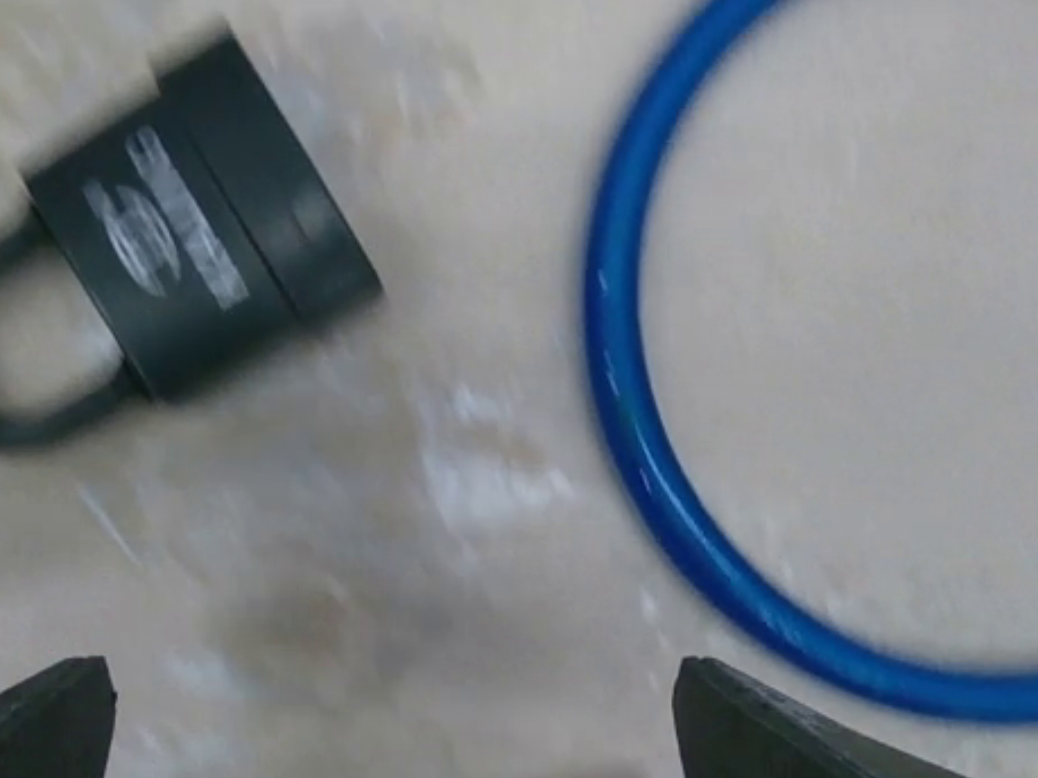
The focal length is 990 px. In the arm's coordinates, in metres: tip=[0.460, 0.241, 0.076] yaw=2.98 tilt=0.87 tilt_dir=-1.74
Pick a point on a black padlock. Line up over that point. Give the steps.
Black padlock: pixel (184, 209)
Going straight down, the gripper lands at: (392, 659)
Gap right in the picture ~ -0.038 m
Gap up in the picture ~ 0.083 m
Picture right, in the arm's axes = (cos(yaw), sin(yaw)) = (cos(2.98), sin(2.98)) = (-0.987, 0.161)
Picture up, in the arm's axes = (-sin(yaw), cos(yaw)) = (-0.161, -0.987)
Move = gap right * picture right + gap up * picture up = -0.038 * (-0.987, 0.161) + 0.083 * (-0.161, -0.987) = (0.024, -0.088) m
Target = tip + move = (0.460, 0.241) + (0.024, -0.088) = (0.484, 0.153) m
Distance to move = sqrt(0.024**2 + (-0.088)**2) = 0.091 m
Lined up before moving (within 0.02 m)? 0.091 >= 0.02, so no
